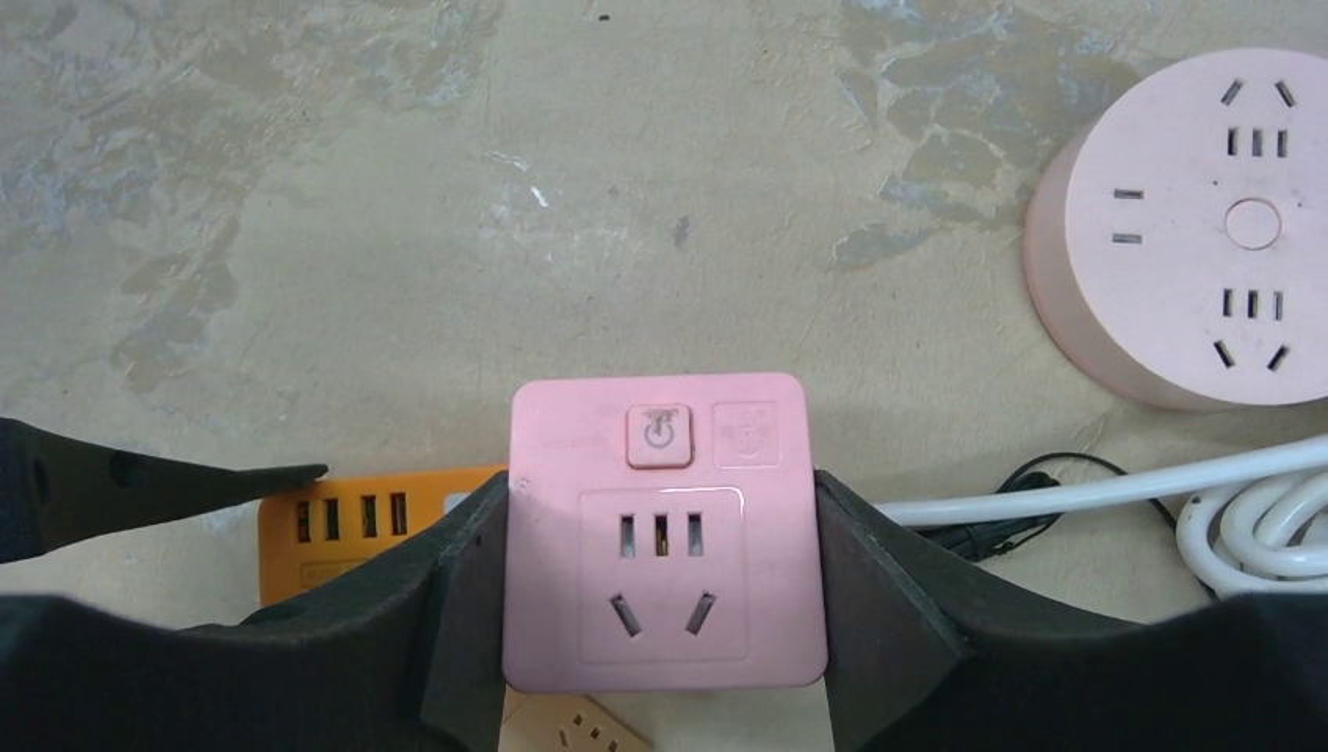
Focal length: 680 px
Which is nearer to bumping into the top border of the picture: the orange socket strip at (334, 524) or the round pink socket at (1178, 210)?
A) the round pink socket B) the orange socket strip
Answer:
A)
From the camera's view, does putting your hand on the right side of the pink plug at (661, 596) and pushing move the pink plug toward the orange socket strip?
A) yes B) no
Answer:
A)
If a cloth is pulled across the picture starting from the right edge, which gets covered first: the pink plug or the round pink socket?
A) the pink plug B) the round pink socket
Answer:
B)
Suppose the robot wants the orange socket strip to leave its view as fast as possible. Should it rotate the camera right or left?
A) right B) left
Answer:
A)
Rotating the image by a half turn, which half holds the round pink socket, right or left?
A) left B) right
Answer:
A)
